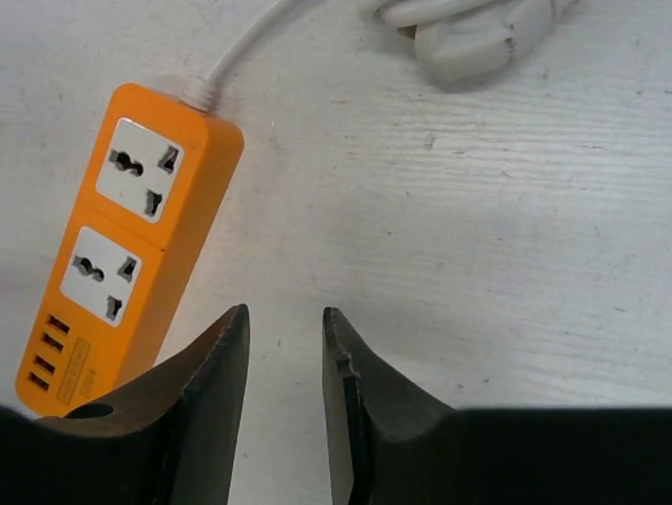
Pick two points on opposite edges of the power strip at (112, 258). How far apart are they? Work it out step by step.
Physical span ≈ 5.7 cm
Endpoints: (62, 238), (184, 287)
Apparent span = √((184 − 62)² + (287 − 238)²) = 131 px
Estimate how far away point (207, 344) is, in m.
0.113
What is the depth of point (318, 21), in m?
0.211
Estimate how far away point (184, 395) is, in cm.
8.4
